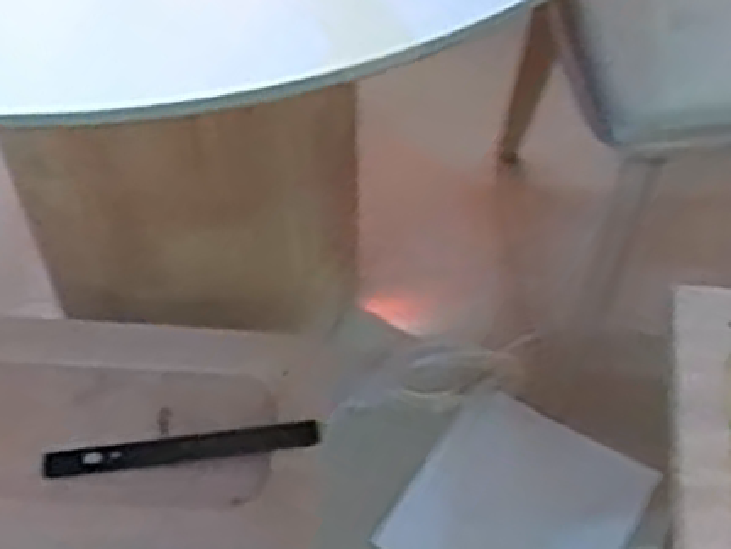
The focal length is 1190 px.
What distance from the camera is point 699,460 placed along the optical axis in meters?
0.721

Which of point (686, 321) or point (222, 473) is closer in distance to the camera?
point (686, 321)

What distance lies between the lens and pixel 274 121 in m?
1.105

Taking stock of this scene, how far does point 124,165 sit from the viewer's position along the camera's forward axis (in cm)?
114.2

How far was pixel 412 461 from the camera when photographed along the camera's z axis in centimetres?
132.8

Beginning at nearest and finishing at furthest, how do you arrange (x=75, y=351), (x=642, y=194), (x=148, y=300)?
1. (x=75, y=351)
2. (x=148, y=300)
3. (x=642, y=194)

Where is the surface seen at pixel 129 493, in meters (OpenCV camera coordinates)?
(-0.208, 0.193, 1.051)

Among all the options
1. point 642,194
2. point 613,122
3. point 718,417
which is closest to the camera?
point 718,417

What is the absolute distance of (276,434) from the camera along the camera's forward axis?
1079 millimetres

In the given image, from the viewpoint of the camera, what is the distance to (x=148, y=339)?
3.718 feet

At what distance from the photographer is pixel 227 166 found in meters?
1.066

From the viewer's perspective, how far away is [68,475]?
3.471 ft

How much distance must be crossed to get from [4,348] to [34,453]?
122 mm

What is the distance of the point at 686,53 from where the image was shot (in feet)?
3.589

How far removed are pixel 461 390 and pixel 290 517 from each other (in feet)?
1.304

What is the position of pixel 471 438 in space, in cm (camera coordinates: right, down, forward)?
(12.1, 18.6, 134.6)

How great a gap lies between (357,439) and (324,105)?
372 millimetres

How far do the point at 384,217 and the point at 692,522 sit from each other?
3.962 feet

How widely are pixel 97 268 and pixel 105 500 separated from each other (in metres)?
0.305

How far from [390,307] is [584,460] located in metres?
0.677

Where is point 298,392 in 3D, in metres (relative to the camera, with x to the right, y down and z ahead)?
(-0.061, 0.108, 1.090)

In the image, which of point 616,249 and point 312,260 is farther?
point 616,249

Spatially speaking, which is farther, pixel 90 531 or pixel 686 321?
pixel 90 531
